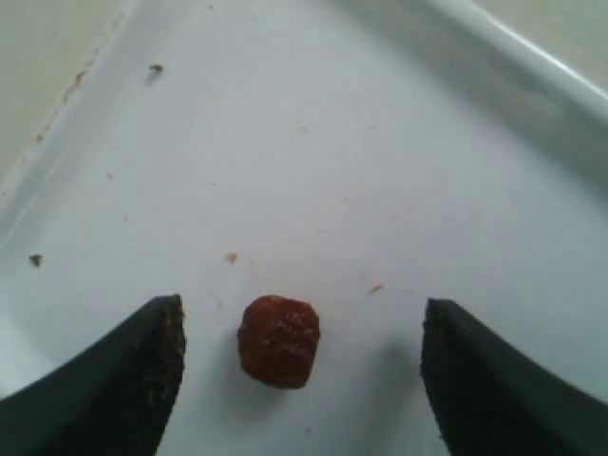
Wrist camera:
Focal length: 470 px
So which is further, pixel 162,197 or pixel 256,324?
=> pixel 162,197
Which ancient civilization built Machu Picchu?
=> The Inca
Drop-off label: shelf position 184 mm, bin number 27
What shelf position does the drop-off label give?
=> 184 mm
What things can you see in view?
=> A reddish-brown lump, crumbs, a white tray, two dark gripper fingertips
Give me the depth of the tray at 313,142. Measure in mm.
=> 145 mm
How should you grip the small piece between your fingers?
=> Gently, so it doesn't crumble
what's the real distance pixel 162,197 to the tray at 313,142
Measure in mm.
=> 55 mm
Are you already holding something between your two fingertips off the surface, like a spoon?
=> No
